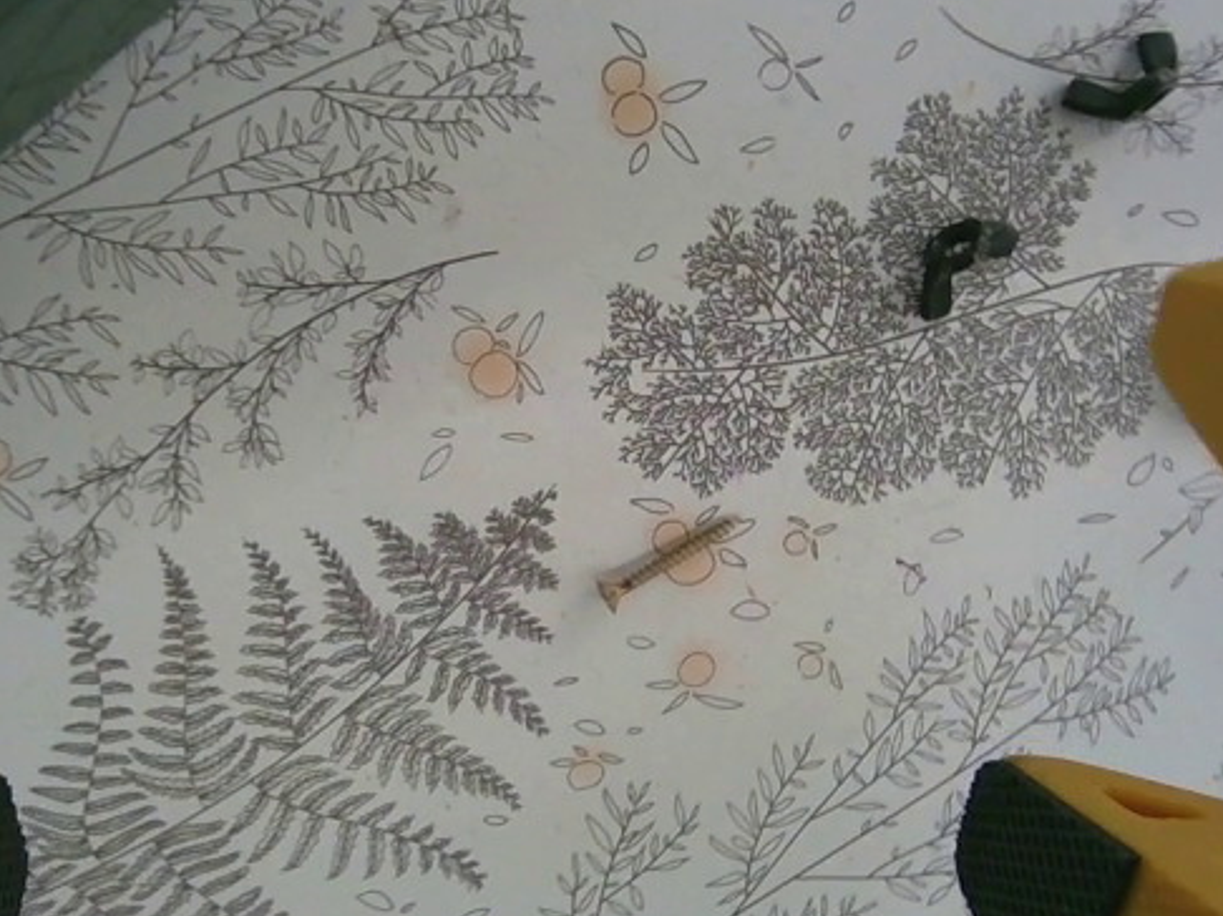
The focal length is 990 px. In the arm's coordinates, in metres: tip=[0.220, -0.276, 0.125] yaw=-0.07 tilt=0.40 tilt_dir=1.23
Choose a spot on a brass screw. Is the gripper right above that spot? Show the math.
Brass screw: at (670, 554)
Where the gripper would land: (426, 576)
Offset right in the image ≈ 0.053 m
Offset up in the image ≈ 0.003 m
Image right, in the arm's axes = (cos(yaw), sin(yaw)) = (cos(-0.07), sin(-0.07)) = (0.998, -0.070)
Image up, in the arm's axes = (-sin(yaw), cos(yaw)) = (0.070, 0.998)
Move = offset right × image right + offset up × image up = 0.053 × (0.998, -0.070) + 0.003 × (0.070, 0.998) = (0.053, -0.001) m
New position = tip + move = (0.220, -0.276) + (0.053, -0.001) = (0.273, -0.277) m
Distance to move = √(0.053² + (-0.001)²) = 0.053 m
Lined up (within 0.02 m)? 0.053 ≥ 0.02, so no
